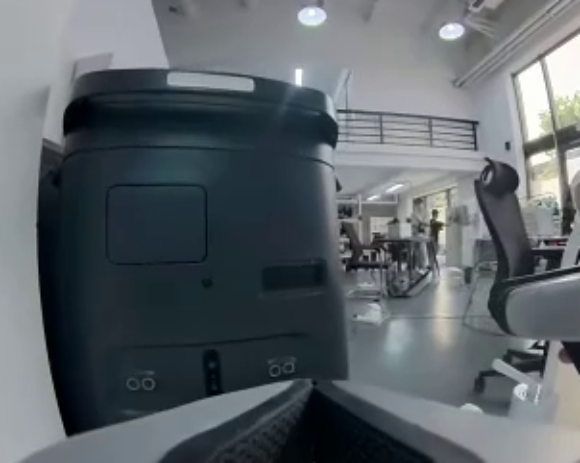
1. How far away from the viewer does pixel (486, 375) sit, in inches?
Maybe 46 in.
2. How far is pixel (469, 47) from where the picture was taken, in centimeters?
Roughly 516 cm.
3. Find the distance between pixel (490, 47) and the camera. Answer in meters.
Somewhere near 4.53 m.
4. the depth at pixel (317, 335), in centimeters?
The camera is 50 cm from pixel (317, 335).
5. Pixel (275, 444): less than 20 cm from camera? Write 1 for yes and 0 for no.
1
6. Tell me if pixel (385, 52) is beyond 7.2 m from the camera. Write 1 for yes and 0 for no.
0
